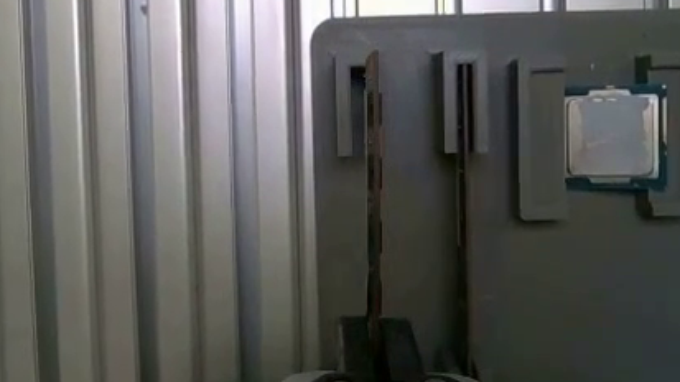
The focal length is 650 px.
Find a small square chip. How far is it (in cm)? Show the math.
Pixel: (613, 122)
Opposite edges: (615, 88), (615, 188)
Apparent size = 188 - 88 = 100 px
Actual size: about 3.6 cm
Depth = focal length * actual size / apparent size = 650 * 3.6 / 100 = 23.4 cm
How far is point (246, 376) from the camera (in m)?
0.251
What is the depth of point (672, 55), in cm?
22.9
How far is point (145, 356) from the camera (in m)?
0.252
